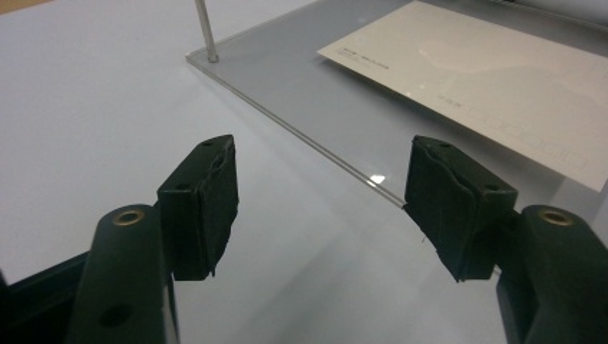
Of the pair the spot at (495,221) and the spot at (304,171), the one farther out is the spot at (304,171).
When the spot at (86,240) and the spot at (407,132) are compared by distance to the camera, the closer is the spot at (86,240).
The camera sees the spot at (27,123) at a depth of 185 millimetres.
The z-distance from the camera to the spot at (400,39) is 255 millimetres.
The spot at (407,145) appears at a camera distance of 187 millimetres.
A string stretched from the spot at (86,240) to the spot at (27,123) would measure 98 millimetres.
